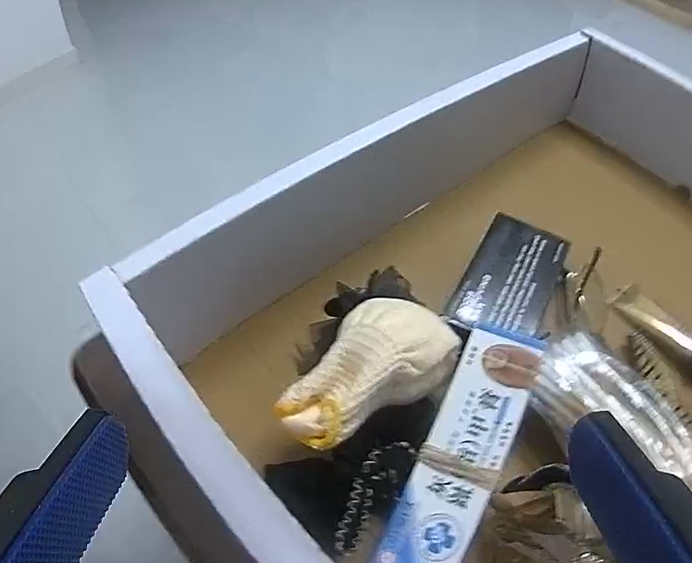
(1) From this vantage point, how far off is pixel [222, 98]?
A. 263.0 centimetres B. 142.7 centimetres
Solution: B
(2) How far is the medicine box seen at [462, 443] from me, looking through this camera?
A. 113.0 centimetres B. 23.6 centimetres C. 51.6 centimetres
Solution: B
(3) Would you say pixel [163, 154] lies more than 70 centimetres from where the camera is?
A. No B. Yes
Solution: B
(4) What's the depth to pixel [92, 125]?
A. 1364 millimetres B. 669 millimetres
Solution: A
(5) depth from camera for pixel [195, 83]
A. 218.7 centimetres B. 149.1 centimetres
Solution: B
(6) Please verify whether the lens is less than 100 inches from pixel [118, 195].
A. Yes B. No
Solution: A
